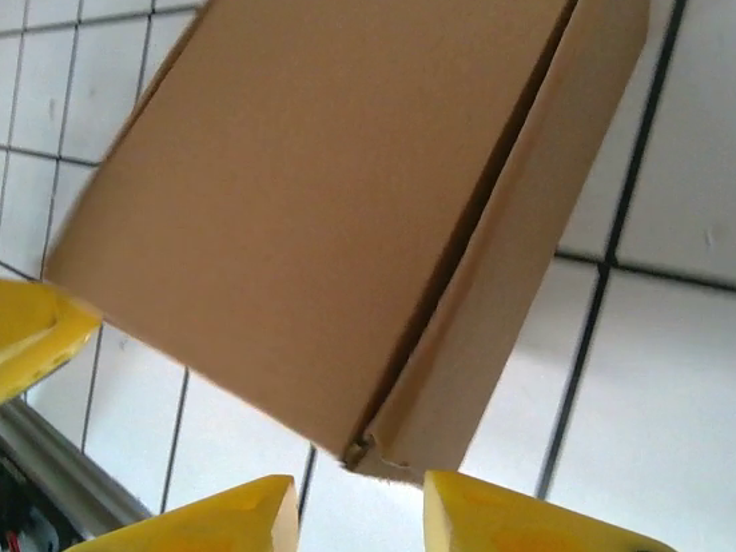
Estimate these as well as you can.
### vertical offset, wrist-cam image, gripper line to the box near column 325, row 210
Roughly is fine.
Around 36 millimetres up, I think.

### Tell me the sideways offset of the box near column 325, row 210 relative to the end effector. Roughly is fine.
Roughly 8 millimetres left.

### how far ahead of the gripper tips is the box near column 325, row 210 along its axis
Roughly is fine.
About 58 millimetres.

